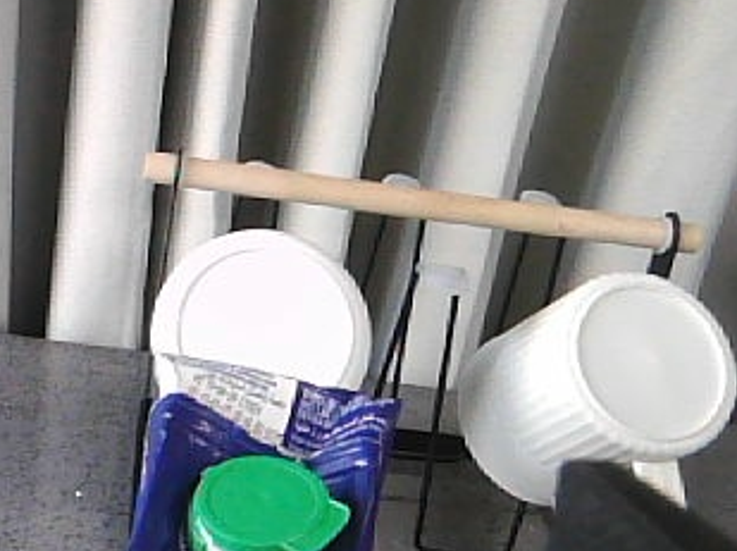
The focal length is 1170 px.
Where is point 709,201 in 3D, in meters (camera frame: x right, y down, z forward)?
(0.184, -0.041, 0.665)

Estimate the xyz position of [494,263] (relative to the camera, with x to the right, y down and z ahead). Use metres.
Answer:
(0.068, -0.007, 0.650)

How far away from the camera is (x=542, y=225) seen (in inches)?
20.62

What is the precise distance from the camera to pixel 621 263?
0.597 m

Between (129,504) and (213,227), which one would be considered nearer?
(129,504)

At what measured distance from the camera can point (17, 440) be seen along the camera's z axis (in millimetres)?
583

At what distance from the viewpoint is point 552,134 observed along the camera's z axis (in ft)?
2.233

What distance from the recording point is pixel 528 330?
49.7 centimetres

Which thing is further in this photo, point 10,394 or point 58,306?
point 58,306

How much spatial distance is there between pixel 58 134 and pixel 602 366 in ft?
1.134

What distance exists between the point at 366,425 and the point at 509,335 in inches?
9.25

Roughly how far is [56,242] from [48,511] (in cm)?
18.6

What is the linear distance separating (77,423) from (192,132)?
168mm

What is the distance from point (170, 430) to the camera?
0.898ft

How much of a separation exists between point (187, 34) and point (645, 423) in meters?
0.311

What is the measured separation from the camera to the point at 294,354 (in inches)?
17.73

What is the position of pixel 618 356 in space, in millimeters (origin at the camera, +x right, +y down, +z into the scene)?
(96, 31, 469)

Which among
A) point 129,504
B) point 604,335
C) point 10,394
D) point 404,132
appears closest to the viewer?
point 604,335

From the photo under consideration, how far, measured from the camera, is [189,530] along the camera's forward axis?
0.263 m

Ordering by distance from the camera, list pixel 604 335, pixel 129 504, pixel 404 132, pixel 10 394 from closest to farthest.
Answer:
1. pixel 604 335
2. pixel 129 504
3. pixel 10 394
4. pixel 404 132

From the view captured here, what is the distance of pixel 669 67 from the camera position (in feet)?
2.098

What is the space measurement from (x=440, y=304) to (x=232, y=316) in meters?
0.236

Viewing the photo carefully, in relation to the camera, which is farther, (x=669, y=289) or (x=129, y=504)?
(x=129, y=504)
